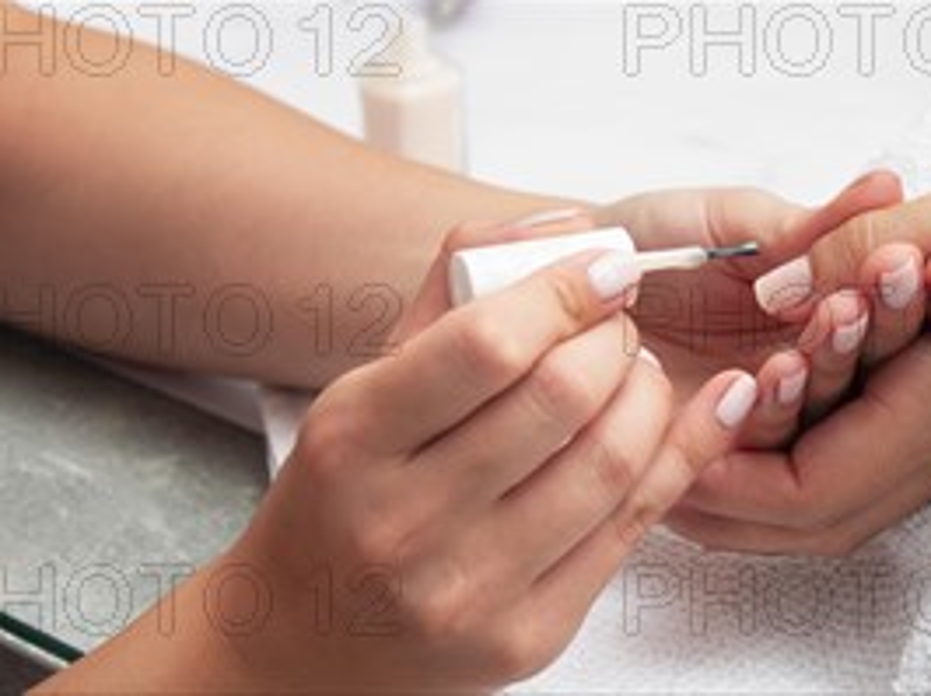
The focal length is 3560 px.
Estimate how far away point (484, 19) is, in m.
1.196
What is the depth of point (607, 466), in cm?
77.5
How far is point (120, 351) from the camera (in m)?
0.994
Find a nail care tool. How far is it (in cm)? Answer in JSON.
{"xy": [554, 250], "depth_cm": 80.6}
